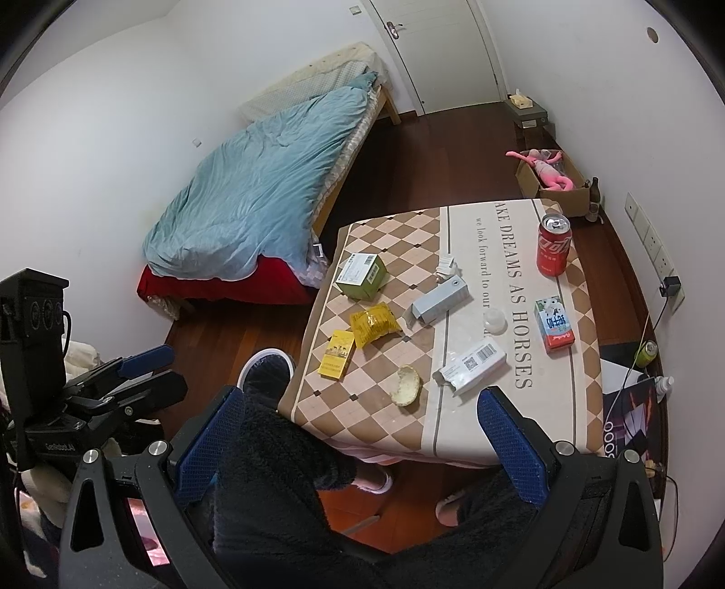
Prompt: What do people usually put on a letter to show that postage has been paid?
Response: A postage stamp

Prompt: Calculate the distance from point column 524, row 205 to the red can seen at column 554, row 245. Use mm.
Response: 239 millimeters

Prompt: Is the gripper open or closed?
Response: The gripper is open.

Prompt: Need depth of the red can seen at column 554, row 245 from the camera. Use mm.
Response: 384 millimeters

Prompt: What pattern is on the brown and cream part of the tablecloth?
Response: A diamond checkered pattern

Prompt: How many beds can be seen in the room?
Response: There is one bed.

